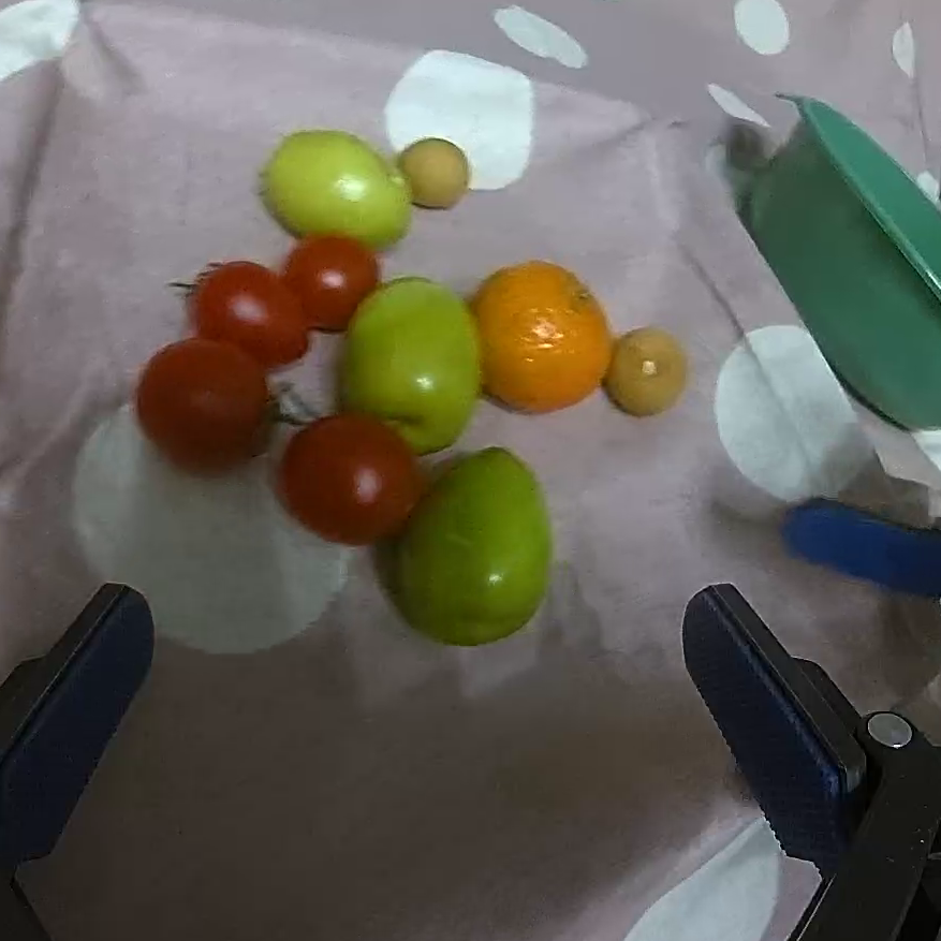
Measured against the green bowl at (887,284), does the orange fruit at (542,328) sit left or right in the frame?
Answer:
left
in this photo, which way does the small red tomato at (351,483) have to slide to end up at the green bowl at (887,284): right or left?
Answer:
right
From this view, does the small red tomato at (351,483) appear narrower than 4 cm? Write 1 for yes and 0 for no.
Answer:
1
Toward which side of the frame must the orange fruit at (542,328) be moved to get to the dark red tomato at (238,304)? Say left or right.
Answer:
left
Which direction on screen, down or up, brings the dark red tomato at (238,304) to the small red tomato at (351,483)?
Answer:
down
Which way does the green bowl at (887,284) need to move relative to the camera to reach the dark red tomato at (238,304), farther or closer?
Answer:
closer
